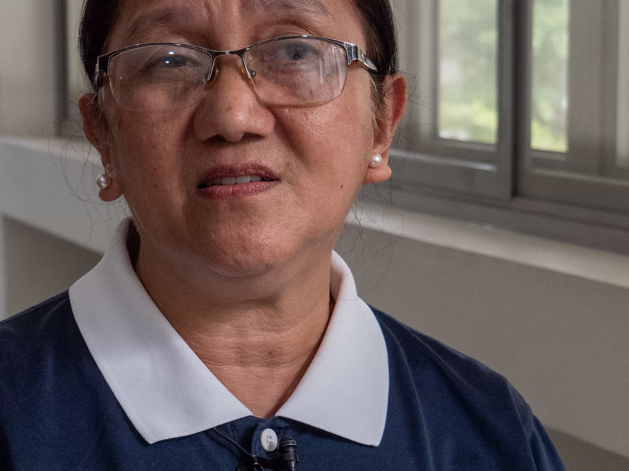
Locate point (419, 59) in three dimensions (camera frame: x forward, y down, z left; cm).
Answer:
(278, -37, -22)

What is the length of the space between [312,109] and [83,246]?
3.77 meters

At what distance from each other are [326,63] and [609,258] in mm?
1006

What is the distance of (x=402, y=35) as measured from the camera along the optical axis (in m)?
2.75

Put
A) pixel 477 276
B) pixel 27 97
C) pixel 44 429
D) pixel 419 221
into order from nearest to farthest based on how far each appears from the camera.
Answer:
pixel 44 429 → pixel 477 276 → pixel 419 221 → pixel 27 97

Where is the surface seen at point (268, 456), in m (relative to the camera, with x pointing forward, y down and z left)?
(1.09, 0.18, 0.04)

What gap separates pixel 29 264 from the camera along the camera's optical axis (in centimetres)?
496

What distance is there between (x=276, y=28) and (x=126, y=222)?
255 millimetres

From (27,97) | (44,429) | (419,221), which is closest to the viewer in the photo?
(44,429)

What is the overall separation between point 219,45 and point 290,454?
35 centimetres

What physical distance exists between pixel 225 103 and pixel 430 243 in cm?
117

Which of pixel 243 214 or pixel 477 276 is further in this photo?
pixel 477 276

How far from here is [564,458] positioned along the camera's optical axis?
2.48 meters

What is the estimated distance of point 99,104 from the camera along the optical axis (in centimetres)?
122

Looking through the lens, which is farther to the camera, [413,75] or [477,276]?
[413,75]

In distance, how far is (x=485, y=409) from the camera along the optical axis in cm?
120

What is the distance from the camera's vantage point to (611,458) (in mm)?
2373

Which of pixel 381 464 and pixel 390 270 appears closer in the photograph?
pixel 381 464

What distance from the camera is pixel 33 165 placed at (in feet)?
14.2

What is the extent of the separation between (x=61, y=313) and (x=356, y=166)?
0.95 ft

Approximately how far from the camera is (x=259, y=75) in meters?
1.11

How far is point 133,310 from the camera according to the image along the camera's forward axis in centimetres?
116

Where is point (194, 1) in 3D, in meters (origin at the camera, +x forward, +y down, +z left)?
(1.13, -0.20, 0.10)
